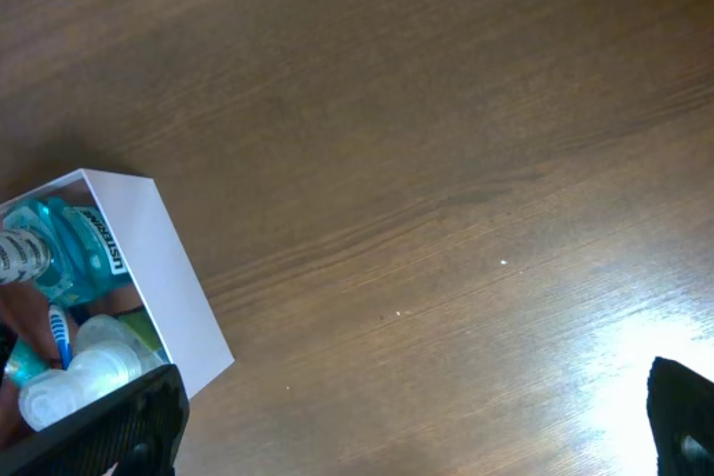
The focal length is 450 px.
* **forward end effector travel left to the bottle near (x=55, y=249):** 180 millimeters
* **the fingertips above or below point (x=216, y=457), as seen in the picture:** above
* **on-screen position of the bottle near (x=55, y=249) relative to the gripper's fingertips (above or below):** above
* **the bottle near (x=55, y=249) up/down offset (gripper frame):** down: 61 millimeters
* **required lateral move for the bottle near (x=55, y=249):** left
